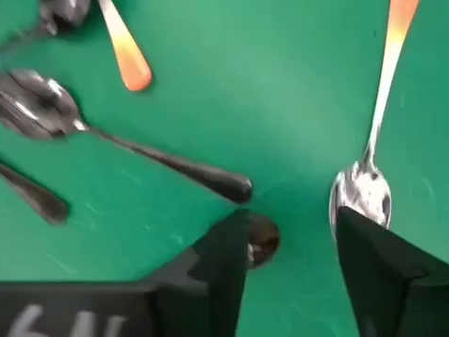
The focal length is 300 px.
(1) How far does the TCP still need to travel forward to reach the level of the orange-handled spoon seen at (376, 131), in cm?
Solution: 8.0 cm
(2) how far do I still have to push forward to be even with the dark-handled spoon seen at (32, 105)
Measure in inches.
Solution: 3.3 in
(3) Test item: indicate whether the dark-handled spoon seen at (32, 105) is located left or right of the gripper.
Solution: left
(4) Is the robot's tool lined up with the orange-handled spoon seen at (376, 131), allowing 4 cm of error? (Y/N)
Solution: N
